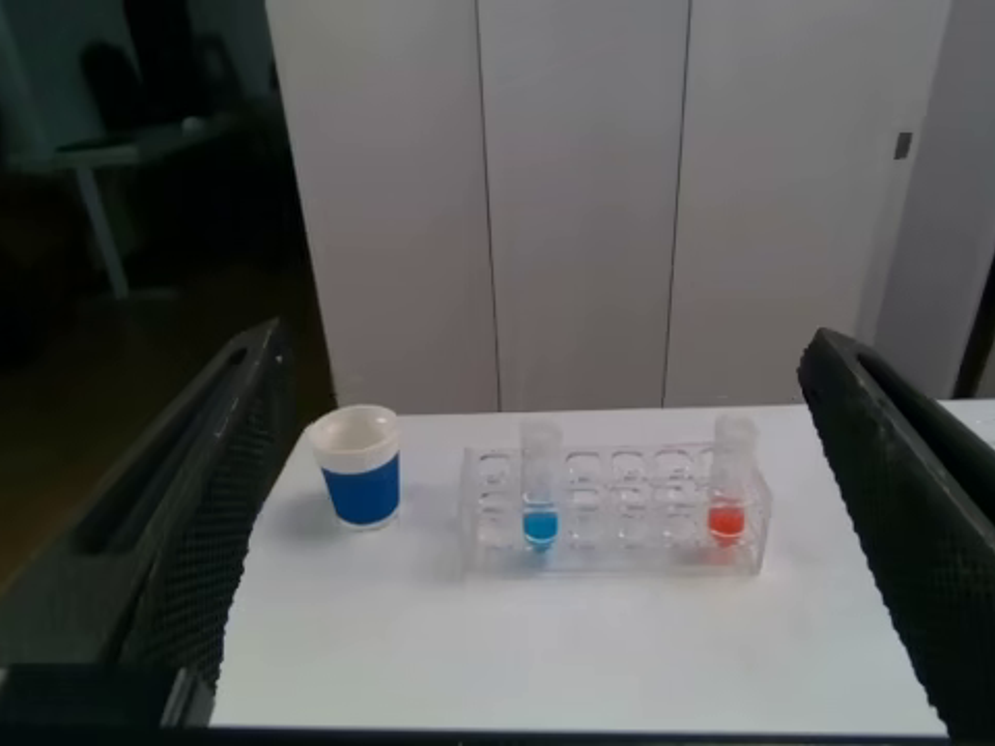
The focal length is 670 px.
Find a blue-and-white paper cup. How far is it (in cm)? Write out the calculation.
Position in the image: (355, 434)
Edges: (354, 407), (354, 527)
Span in the image = 527 - 407 = 120 px
Actual span ≈ 10.7 cm
Distance from the camera = focal length · actual span / span in the image = 670 · 10.7 / 120 = 59.7 cm
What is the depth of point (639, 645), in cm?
47.3
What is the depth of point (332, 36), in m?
1.15
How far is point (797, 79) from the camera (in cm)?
115.5
